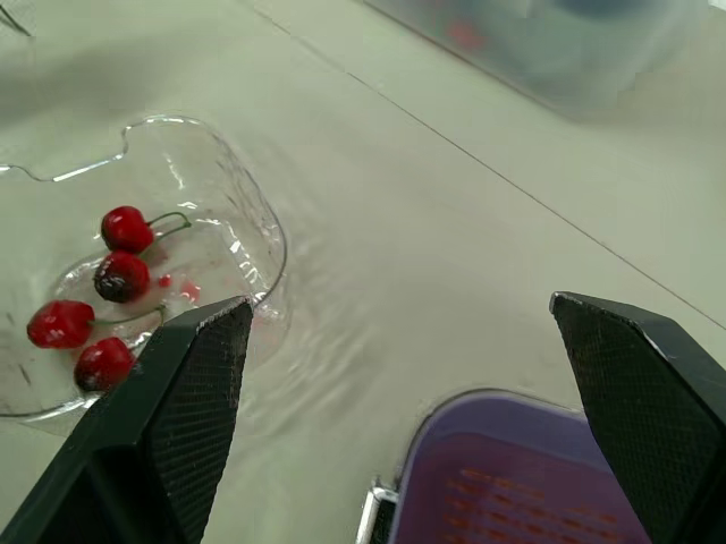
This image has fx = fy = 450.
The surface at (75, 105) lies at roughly thirty-six centimetres from the camera.
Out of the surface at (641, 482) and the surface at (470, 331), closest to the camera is the surface at (641, 482).
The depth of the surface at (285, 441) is twenty-four centimetres.
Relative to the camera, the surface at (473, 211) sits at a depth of thirty-three centimetres.
